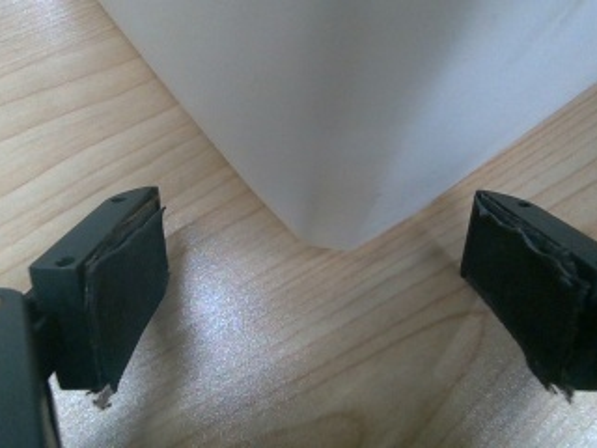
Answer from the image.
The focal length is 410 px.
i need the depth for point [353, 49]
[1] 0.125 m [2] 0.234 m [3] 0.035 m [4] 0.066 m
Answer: 4
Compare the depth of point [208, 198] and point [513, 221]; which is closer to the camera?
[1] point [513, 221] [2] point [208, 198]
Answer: 1
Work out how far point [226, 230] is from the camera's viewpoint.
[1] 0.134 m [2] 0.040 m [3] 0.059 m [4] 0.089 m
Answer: 1
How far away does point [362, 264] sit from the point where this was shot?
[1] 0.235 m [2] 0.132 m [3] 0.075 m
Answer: 2
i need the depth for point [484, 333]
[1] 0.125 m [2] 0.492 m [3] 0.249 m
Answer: 1
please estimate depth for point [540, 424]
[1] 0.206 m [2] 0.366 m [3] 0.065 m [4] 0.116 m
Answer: 4
